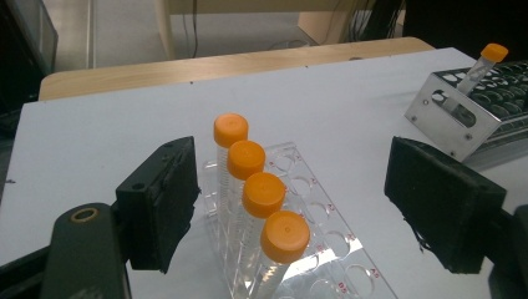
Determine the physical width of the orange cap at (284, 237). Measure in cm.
1.9 centimetres
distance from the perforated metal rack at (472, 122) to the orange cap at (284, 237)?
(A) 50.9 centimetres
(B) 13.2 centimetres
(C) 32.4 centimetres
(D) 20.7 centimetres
(C)
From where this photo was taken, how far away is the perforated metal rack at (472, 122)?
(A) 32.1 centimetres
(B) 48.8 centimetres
(A)
